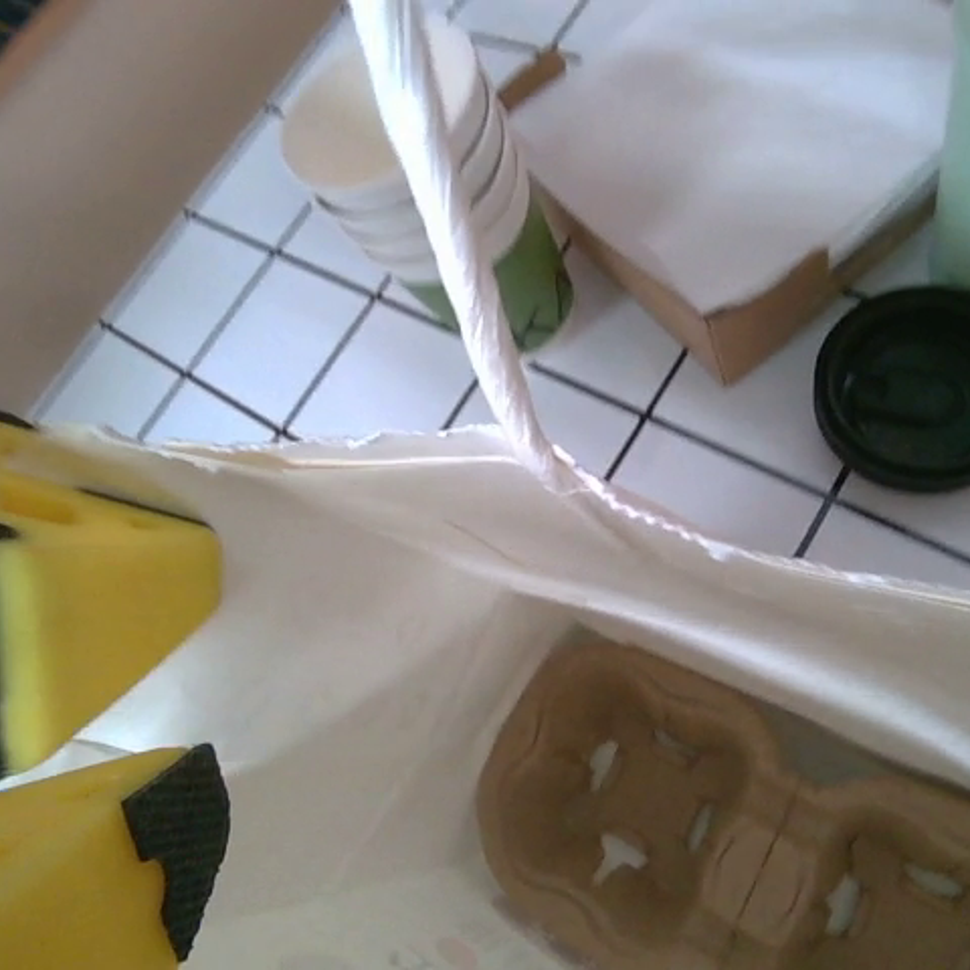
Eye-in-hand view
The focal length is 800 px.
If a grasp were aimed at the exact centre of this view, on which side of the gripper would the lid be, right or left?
Right
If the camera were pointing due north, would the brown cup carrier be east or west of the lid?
West
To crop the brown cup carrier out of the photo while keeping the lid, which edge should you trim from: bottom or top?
Bottom
